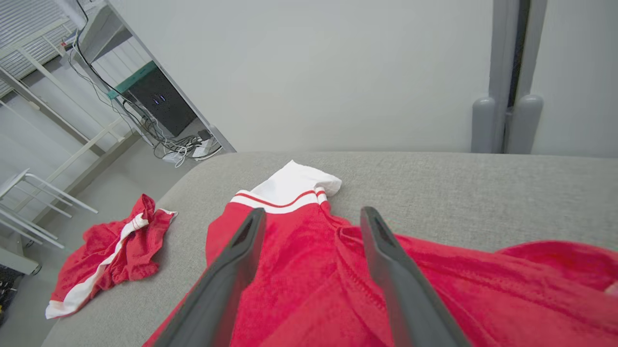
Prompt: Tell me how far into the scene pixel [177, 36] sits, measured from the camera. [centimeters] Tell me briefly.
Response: In camera coordinates, pixel [177, 36] has a depth of 71.3 centimeters.

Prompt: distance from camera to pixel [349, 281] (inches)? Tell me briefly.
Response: Measured from the camera, pixel [349, 281] is 6.9 inches away.

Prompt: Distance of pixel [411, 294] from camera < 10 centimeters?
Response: Yes.

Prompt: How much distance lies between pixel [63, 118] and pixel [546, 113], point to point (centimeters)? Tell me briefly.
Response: The real-world distance between pixel [63, 118] and pixel [546, 113] is approximately 296.1 centimeters.

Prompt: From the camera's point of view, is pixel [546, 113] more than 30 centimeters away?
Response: Yes.

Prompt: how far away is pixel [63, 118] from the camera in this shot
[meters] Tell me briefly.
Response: Pixel [63, 118] appears at a camera distance of 1.925 meters.

